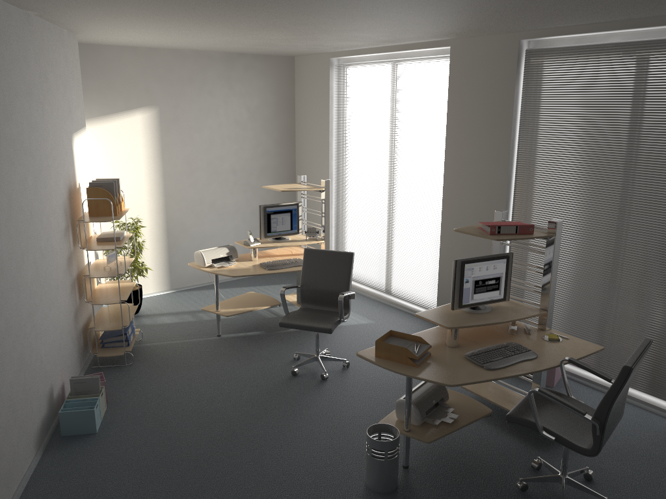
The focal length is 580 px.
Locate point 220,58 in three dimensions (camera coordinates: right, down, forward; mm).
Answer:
(-1415, -2393, 7230)

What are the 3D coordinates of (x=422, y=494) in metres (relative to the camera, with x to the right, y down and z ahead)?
(0.56, 1.53, 3.61)

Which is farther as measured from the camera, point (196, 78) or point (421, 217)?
point (196, 78)

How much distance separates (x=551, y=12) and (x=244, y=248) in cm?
512

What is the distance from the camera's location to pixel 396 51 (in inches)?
249

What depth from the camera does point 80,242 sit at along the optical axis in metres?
5.32

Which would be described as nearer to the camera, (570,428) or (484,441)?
(570,428)

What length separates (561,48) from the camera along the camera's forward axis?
486 centimetres

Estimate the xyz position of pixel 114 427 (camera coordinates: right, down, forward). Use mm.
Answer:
(-1636, 1338, 4323)

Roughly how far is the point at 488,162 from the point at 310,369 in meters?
2.60

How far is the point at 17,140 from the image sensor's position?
3839mm

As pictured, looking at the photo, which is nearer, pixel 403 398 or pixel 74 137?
pixel 403 398

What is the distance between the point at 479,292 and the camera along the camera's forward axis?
4.19m

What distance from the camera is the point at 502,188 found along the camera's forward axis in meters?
5.46

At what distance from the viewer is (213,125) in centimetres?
735

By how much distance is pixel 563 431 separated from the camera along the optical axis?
3.37 metres

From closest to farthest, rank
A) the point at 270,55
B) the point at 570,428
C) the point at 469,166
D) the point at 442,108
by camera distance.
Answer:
the point at 570,428
the point at 469,166
the point at 442,108
the point at 270,55

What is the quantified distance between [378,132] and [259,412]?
3.69 metres

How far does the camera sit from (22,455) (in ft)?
12.2

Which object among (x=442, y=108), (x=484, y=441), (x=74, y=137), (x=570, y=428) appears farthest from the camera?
(x=442, y=108)

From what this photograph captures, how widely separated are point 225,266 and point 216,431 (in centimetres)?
203

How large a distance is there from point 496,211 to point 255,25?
8.09 ft

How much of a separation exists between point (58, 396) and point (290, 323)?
190 centimetres
